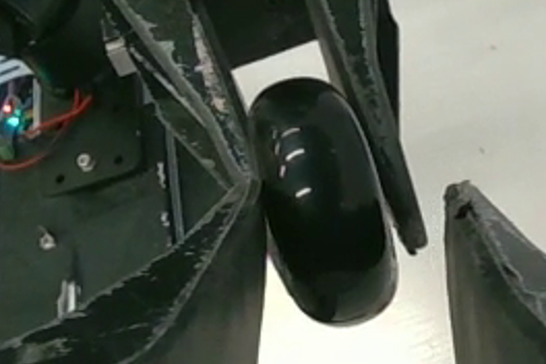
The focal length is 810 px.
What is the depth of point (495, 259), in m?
0.103
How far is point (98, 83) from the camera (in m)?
0.525
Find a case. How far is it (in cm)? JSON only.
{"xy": [323, 209], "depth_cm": 14.7}
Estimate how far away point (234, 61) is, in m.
0.230
